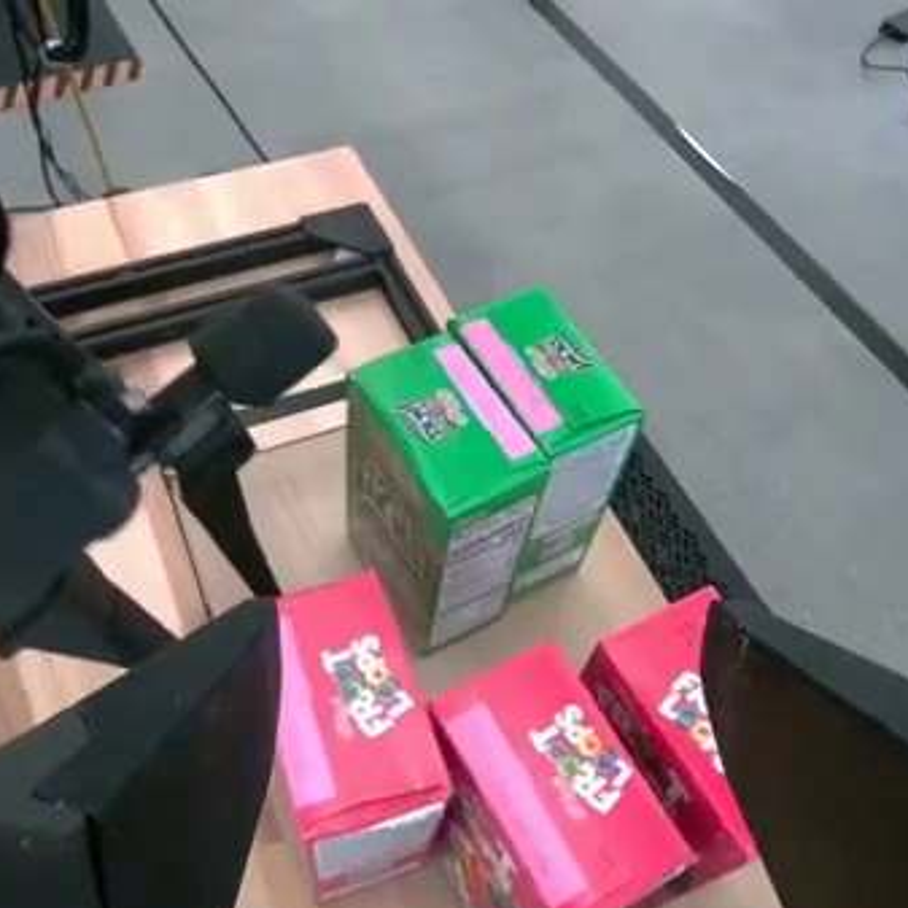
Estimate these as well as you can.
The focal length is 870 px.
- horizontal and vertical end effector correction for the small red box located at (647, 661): right by 5.7 cm; down by 8.1 cm
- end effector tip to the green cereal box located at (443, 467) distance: 18.2 cm
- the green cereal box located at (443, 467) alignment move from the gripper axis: left by 0.2 cm; down by 3.9 cm
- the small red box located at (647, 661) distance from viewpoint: 25.5 cm
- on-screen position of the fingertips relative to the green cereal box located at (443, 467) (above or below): below
